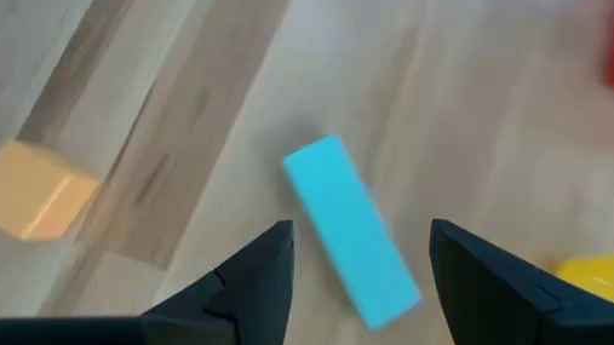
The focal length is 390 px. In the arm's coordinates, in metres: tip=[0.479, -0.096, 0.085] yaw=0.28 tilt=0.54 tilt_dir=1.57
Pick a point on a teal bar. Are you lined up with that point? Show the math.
Teal bar: pixel (351, 231)
Where the gripper would land: (326, 235)
Offset right in the picture ≈ 0.012 m
Offset up in the picture ≈ 0.001 m
Picture right, in the arm's axes = (cos(yaw), sin(yaw)) = (cos(0.28), sin(0.28)) = (0.961, 0.276)
Picture up, in the arm's axes = (-sin(yaw), cos(yaw)) = (-0.276, 0.961)
Move = offset right * picture right + offset up * picture up = 0.012 * (0.961, 0.276) + 0.001 * (-0.276, 0.961) = (0.011, 0.004) m
Target = tip + move = (0.479, -0.096) + (0.011, 0.004) = (0.490, -0.092) m
Distance to move = sqrt(0.011^2 + 0.004^2) = 0.012 m
Lined up (within 0.02 m)? 0.012 < 0.02, so yes
